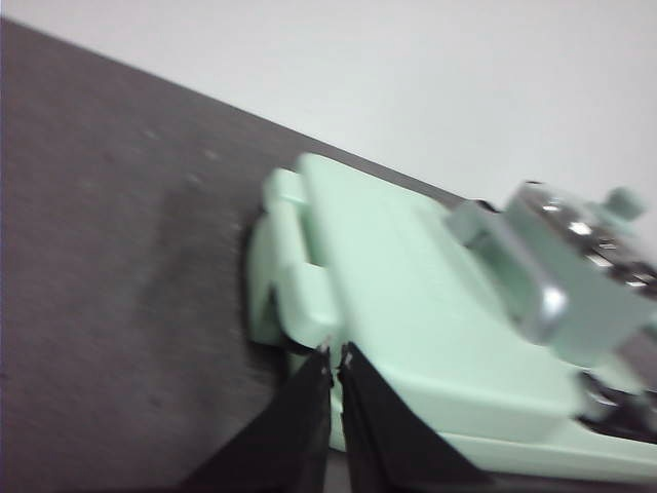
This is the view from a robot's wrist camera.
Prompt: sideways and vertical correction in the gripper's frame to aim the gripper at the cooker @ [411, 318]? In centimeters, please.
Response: 4.1 cm right, 5.9 cm down

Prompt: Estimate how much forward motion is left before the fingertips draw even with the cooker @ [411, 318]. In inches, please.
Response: 5.0 in

